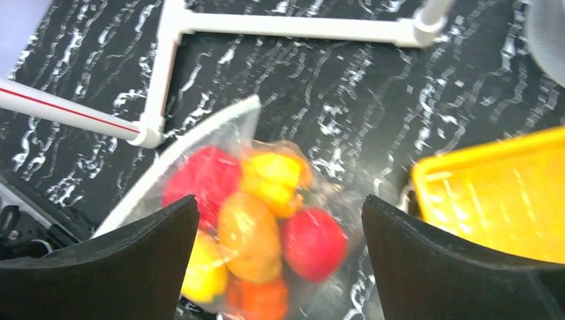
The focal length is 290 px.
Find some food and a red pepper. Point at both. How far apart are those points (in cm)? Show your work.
Food: at (314, 239), depth ≈ 29.3 cm
Red pepper: at (206, 178), depth ≈ 30.3 cm
Difference across the image ≈ 12.8 cm
Depth difference = 30.3 - 29.3 = 1.0 cm
Distance = sqrt(difference across the image^2 + depth difference^2) = sqrt(12.8^2 + 1.0^2) = 12.8 cm
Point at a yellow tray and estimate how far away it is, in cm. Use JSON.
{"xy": [491, 186], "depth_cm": 33.8}
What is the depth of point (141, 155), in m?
0.45
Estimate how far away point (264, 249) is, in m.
0.27
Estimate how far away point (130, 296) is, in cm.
8.3
